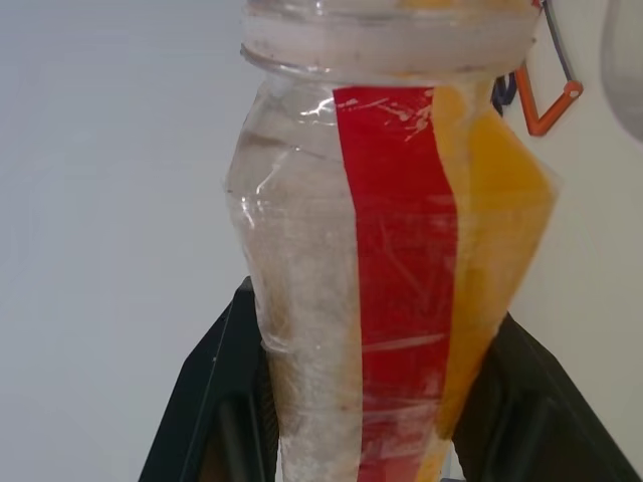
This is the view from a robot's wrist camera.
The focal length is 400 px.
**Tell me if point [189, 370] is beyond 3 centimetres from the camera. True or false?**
True

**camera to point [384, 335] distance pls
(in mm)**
Roughly 62 millimetres

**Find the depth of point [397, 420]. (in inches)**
Roughly 2.8 inches

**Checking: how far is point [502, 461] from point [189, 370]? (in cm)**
Roughly 5.4 centimetres

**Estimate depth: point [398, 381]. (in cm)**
Roughly 6.5 centimetres

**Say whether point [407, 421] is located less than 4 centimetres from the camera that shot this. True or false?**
False

